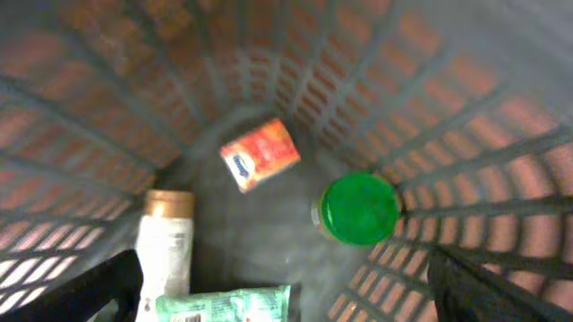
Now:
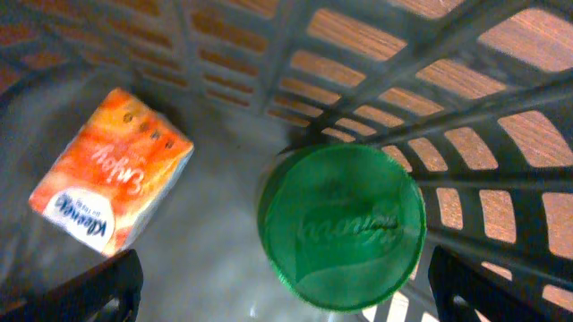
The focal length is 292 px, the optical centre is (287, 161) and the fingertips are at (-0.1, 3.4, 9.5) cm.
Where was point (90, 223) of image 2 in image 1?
[243, 170]
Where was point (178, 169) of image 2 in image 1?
[288, 167]
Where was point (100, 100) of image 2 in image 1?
[269, 120]
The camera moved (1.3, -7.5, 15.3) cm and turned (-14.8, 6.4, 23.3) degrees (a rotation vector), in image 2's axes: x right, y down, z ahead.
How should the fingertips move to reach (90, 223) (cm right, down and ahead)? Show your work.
Match in image 1: (243, 170)
Lens distortion: small
Without the rotation = (243, 170) rotated by (14.8, -6.4, -23.3) degrees = (201, 119)
Disparity in x = 201 − 90 = 111 px
Pixels from centre = 201 − 287 = -86 px
Depth = (focal length × move right − pixels from centre × move ahead) ÷ disparity = (292 × 1.3 − (-86) × 15.3) ÷ 111 = (379.6 − (-1315.8)) ÷ 111 = 1695.4 ÷ 111 = 15.3 cm
Right of the camera = (x − centre x) × depth ÷ focal length = (90 − 287) × 15.3 ÷ 292 = -10.3 cm
Down from the camera = (y − centre y) × depth ÷ focal length = (223 − 161) × 15.3 ÷ 292 = 3.2 cm
Offset = (right, down, depth) − fingertips = (-10.3, 3.2, 15.3) − (-0.1, 3.4, 9.5) = (-10.2, -0.2, 5.8) cm
Would the fingertips close on that exact spot? no
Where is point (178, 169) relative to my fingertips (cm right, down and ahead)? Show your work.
Match in image 1: (288, 167)
Lens distortion: small
Without the rotation = (288, 167) rotated by (14.8, -6.4, -23.3) degrees = (242, 98)
Disparity in y = 98 − 169 = -71 px
Pixels from centre = 98 − 161 = -63 px
Depth = (focal length × move down − pixels from centre × move ahead) ÷ disparity = (292 × (-7.5) − (-63) × 15.3) ÷ (-71) = (-2190 − (-963.9)) ÷ (-71) = -1226.1 ÷ (-71) = 17.3 cm
Right of the camera = (x − centre x) × depth ÷ focal length = (178 − 287) × 17.3 ÷ 292 = -6.5 cm
Down from the camera = (y − centre y) × depth ÷ focal length = (169 − 161) × 17.3 ÷ 292 = 0.5 cm
Offset = (right, down, depth) − fingertips = (-6.5, 0.5, 17.3) − (-0.1, 3.4, 9.5) = (-6.4, -2.9, 7.8) cm
Would the fingertips close on that exact spot? no
